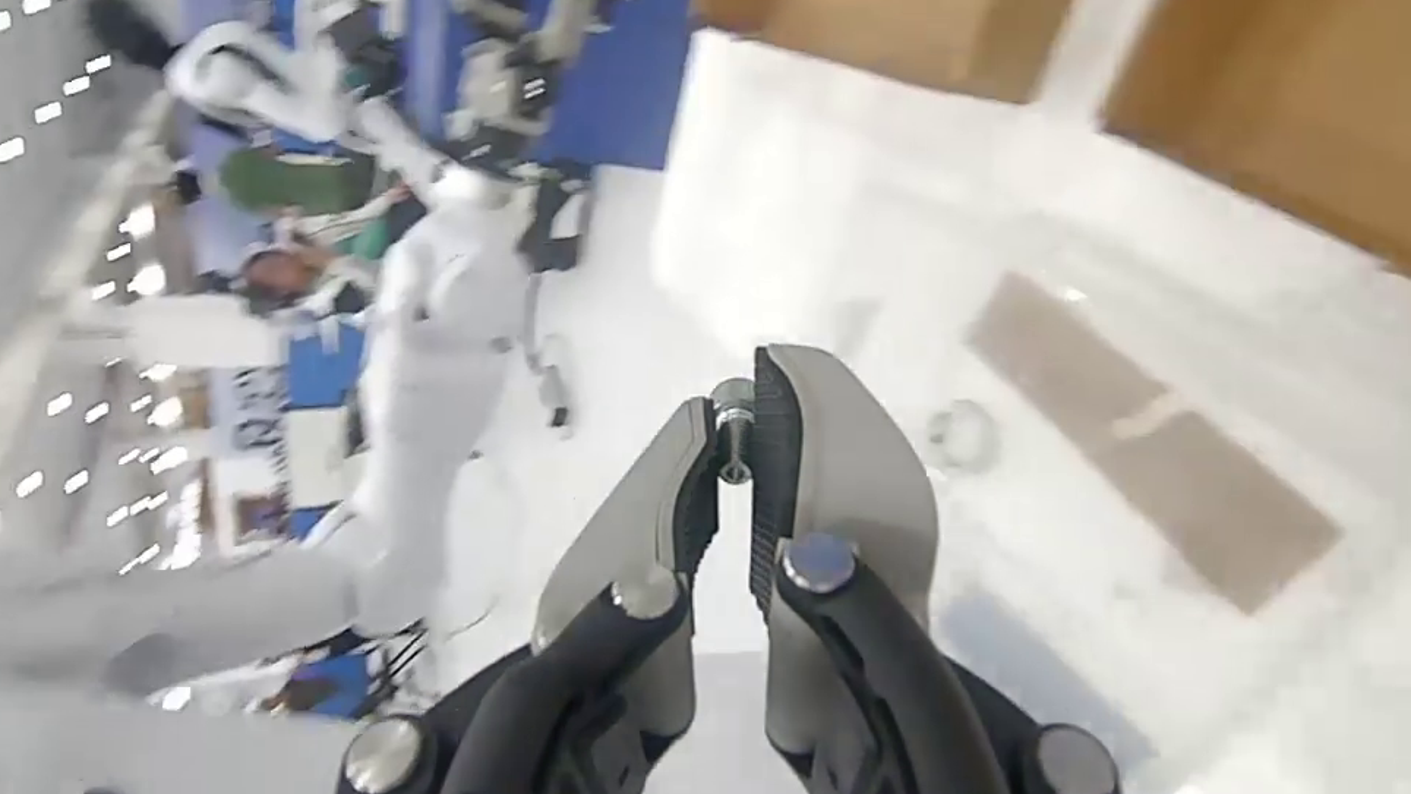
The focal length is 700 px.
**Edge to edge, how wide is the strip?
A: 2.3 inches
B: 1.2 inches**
A: 2.3 inches

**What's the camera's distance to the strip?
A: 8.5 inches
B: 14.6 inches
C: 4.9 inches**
B: 14.6 inches

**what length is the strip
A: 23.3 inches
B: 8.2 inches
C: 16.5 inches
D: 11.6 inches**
B: 8.2 inches

